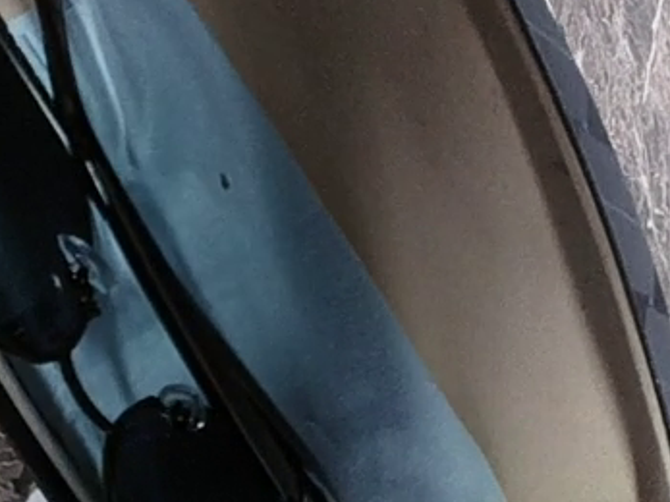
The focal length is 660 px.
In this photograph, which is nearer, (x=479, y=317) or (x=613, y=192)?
(x=613, y=192)

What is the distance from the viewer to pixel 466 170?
0.099 meters

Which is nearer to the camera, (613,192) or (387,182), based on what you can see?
(613,192)

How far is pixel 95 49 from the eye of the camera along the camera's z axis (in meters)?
0.107

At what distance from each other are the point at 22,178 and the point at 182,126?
0.029 meters

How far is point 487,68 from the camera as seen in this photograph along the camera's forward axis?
3.43 inches

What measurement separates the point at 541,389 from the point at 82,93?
0.094m

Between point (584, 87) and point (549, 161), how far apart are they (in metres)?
0.011

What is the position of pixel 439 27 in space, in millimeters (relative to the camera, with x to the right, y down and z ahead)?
(15, -31, 89)

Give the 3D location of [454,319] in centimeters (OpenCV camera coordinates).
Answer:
(2.1, 1.2, 11.3)

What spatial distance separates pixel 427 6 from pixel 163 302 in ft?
0.216

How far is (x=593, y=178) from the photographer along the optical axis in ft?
0.268

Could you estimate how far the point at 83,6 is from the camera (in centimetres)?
10.5

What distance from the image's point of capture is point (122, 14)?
10.7cm

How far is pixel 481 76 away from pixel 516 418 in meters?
0.061

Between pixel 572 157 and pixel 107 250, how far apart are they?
7.6 cm

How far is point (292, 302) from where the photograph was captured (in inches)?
4.57

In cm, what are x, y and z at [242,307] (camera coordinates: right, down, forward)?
(-1.6, 1.0, 11.6)

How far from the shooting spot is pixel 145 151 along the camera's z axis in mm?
111

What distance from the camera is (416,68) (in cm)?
9.5
